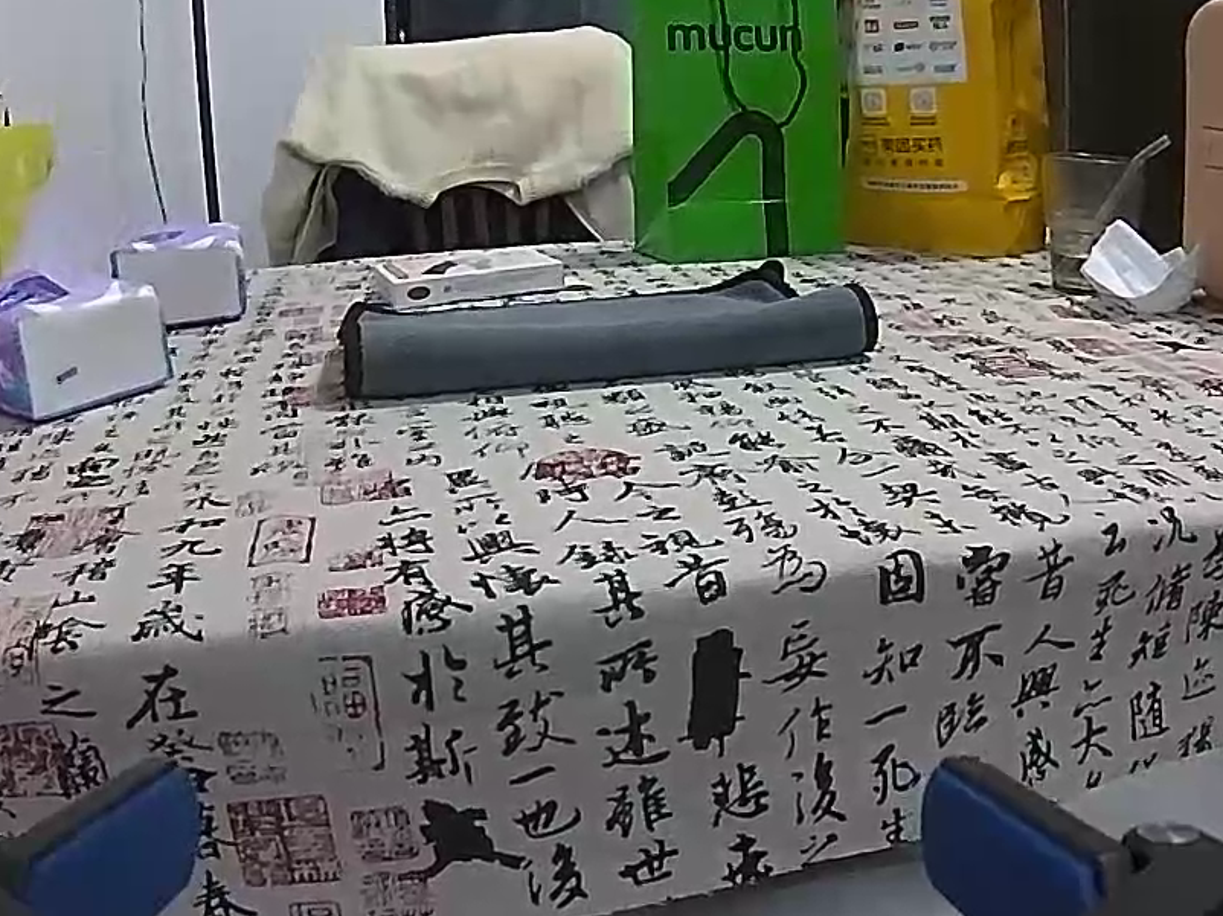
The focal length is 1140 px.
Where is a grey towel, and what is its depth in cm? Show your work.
Location: (606, 343)
Endpoints: (342, 357), (874, 306)
Span in pixels = √((874 - 342)² + (357 - 306)²) = 534 px
Physical span ≈ 29.2 cm
Distance = focal length · physical span / span in pixels = 1140 · 29.2 / 534 = 62.3 cm
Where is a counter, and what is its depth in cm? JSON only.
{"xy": [722, 570], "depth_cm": 36.8}
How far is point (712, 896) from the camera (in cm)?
39.6
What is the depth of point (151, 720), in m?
0.344
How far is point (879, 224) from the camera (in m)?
1.029
